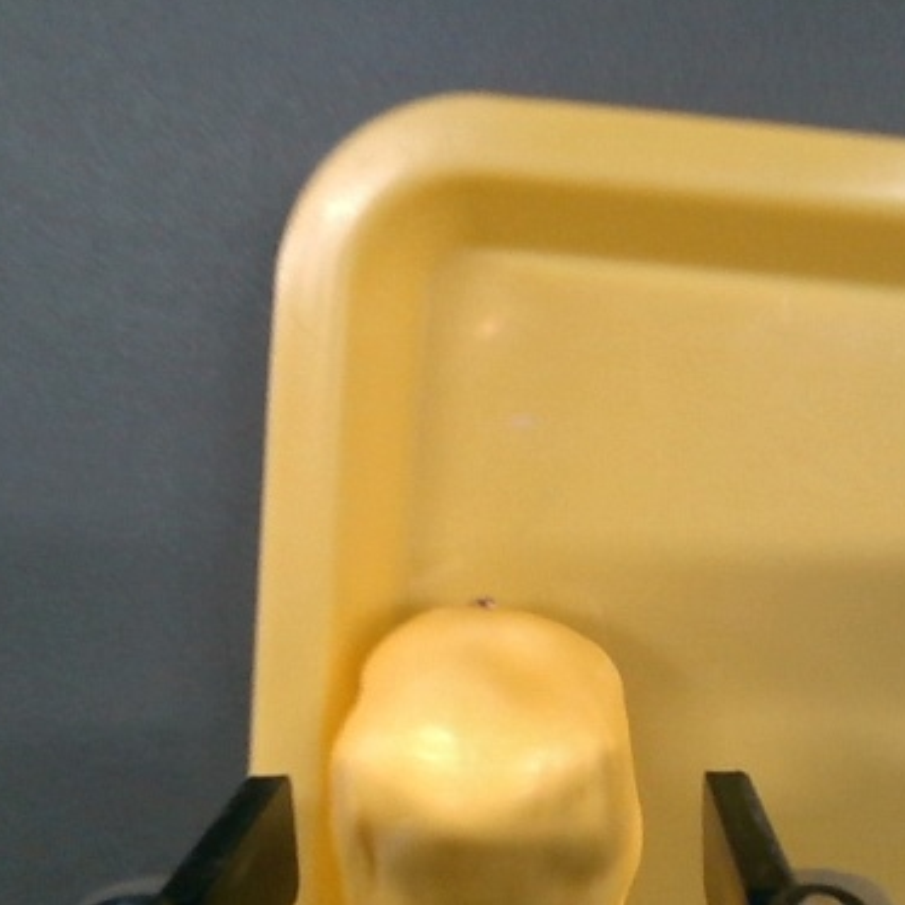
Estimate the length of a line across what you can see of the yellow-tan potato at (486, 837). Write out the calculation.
Actual span ~ 5.9 cm
Edges: (331, 837), (641, 837)
Span in the image = 641 - 331 = 310 px
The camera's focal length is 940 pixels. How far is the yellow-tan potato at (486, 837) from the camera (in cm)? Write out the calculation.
Depth = focal length * actual span / span in the image = 940 * 5.9 / 310 = 17.9 cm
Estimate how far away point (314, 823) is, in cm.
19.0
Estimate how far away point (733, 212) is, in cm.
19.1
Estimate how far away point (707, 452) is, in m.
0.212
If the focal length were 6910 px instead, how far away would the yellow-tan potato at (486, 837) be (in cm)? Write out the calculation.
Depth = focal length * actual span / span in the image = 6910 * 5.9 / 310 = 131.5 cm
